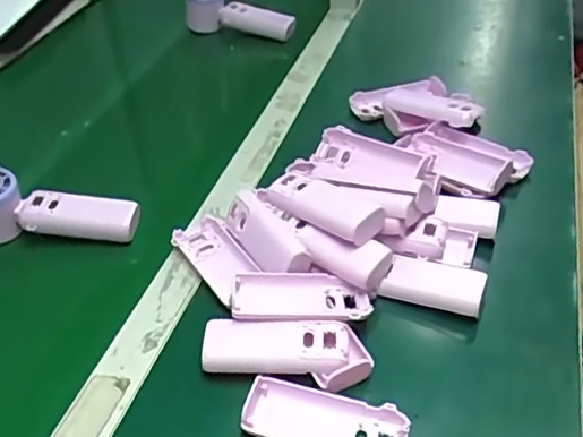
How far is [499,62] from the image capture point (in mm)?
852

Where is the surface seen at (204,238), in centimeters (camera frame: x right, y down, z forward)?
(-7.9, 1.8, 56.9)

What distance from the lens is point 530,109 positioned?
774mm

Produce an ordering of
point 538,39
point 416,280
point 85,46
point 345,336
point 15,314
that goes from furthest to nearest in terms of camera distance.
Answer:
point 85,46
point 538,39
point 15,314
point 416,280
point 345,336

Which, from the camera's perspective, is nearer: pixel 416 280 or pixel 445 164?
pixel 416 280

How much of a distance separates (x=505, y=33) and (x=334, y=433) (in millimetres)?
640

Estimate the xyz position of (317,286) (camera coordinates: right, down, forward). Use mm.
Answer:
(20, 54, 498)

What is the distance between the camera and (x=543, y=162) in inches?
24.74

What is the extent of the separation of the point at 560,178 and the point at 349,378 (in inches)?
12.81

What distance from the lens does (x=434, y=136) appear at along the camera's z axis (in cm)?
64.2

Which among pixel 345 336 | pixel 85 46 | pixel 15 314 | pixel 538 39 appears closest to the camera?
pixel 345 336

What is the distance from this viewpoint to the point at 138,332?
49.2cm

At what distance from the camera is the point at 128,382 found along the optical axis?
0.46 m

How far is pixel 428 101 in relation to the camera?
0.68 meters

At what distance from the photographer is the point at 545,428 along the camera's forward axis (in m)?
0.46

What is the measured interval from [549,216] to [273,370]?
0.32 metres

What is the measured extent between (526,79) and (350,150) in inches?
15.39

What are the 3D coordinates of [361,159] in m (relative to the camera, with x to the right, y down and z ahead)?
(0.065, -0.055, 0.587)

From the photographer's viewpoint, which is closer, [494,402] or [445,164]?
[494,402]

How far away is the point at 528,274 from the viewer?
546 mm

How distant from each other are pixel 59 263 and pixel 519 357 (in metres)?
0.41

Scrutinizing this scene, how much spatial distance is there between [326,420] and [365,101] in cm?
40.5

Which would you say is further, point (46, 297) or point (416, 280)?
point (46, 297)
